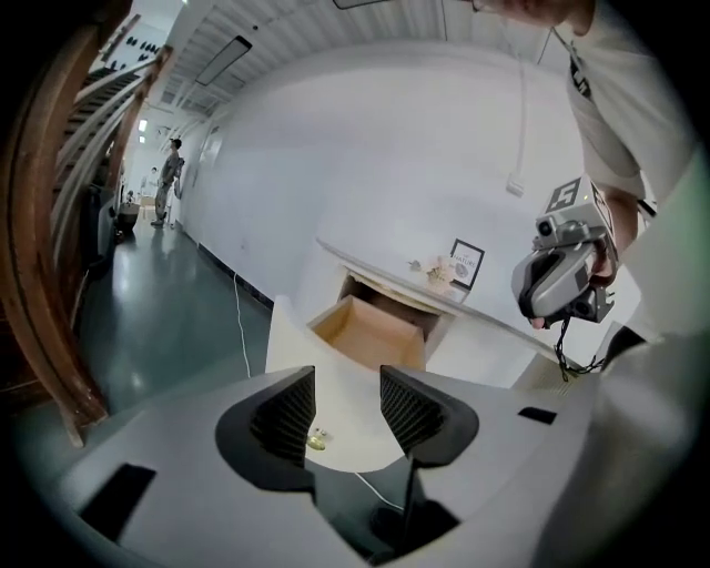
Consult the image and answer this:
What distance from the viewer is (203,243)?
1.828 metres

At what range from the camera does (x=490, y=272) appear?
0.681 metres

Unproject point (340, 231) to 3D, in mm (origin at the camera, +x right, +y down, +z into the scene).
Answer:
(-80, -317, 979)

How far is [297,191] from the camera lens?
1079 mm

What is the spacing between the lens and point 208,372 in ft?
2.078

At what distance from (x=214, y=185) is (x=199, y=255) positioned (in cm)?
94.1

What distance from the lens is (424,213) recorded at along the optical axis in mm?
781

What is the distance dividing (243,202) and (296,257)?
925mm

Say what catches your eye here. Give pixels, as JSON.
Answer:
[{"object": "small brass knob", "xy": [316, 440]}]

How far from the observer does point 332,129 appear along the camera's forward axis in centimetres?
92.0

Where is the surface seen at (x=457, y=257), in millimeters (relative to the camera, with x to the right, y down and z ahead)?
(495, -123, 717)

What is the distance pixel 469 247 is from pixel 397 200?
0.440 metres

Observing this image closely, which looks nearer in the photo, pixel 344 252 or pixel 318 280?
pixel 344 252

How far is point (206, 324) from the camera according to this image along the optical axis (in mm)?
900

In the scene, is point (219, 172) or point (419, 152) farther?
point (219, 172)

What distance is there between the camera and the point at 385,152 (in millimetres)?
812

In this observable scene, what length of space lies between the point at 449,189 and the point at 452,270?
45.4 centimetres

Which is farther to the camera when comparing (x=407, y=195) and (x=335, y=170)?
(x=335, y=170)
